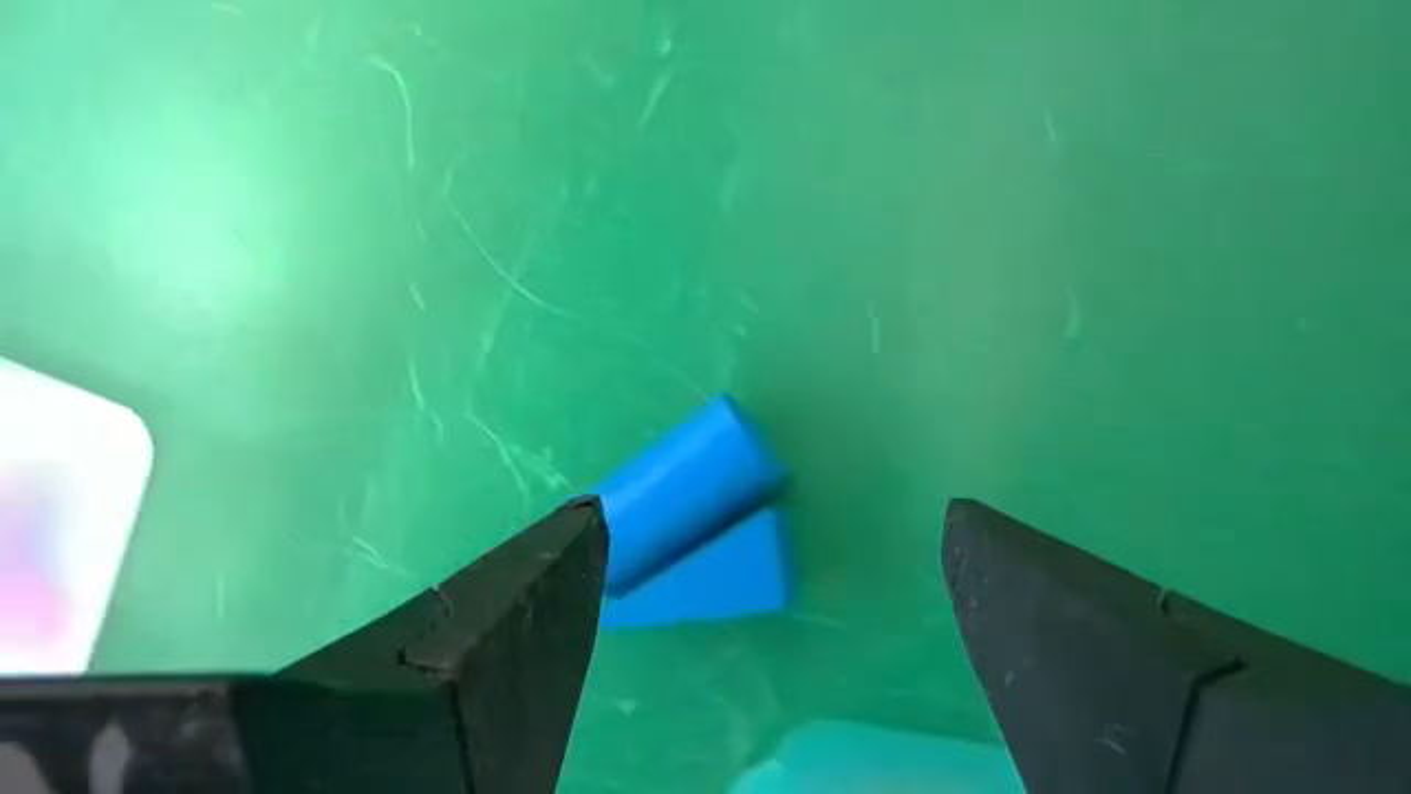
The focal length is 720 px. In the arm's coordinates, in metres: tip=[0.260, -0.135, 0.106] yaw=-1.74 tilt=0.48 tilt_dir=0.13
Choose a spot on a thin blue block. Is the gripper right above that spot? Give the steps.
Thin blue block: at (728, 583)
Where the gripper would land: (802, 504)
Error right in the picture ≈ -0.019 m
Error up in the picture ≈ -0.020 m
Picture right, in the arm's axes = (cos(yaw), sin(yaw)) = (cos(-1.74), sin(-1.74)) = (-0.168, -0.986)
Picture up, in the arm's axes = (-sin(yaw), cos(yaw)) = (0.986, -0.168)
Move = error right × picture right + error up × picture up = -0.019 × (-0.168, -0.986) + (-0.020) × (0.986, -0.168) = (-0.017, 0.022) m
Target = tip + move = (0.260, -0.135) + (-0.017, 0.022) = (0.243, -0.113) m
Length of the move = √((-0.017)² + 0.022²) = 0.028 m
Lined up (within 0.02 m)? 0.028 ≥ 0.02, so no
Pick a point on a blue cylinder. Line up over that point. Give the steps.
Blue cylinder: at (708, 475)
Where the gripper would land: (802, 504)
Error right in the picture ≈ -0.024 m
Error up in the picture ≈ 0.009 m
Picture right, in the arm's axes = (cos(yaw), sin(yaw)) = (cos(-1.74), sin(-1.74)) = (-0.168, -0.986)
Picture up, in the arm's axes = (-sin(yaw), cos(yaw)) = (0.986, -0.168)
Move = error right × picture right + error up × picture up = -0.024 × (-0.168, -0.986) + 0.009 × (0.986, -0.168) = (0.013, 0.022) m
Target = tip + move = (0.260, -0.135) + (0.013, 0.022) = (0.273, -0.113) m
Length of the move = √(0.013² + 0.022²) = 0.026 m
Lined up already (within 0.02 m)? 0.026 ≥ 0.02, so no
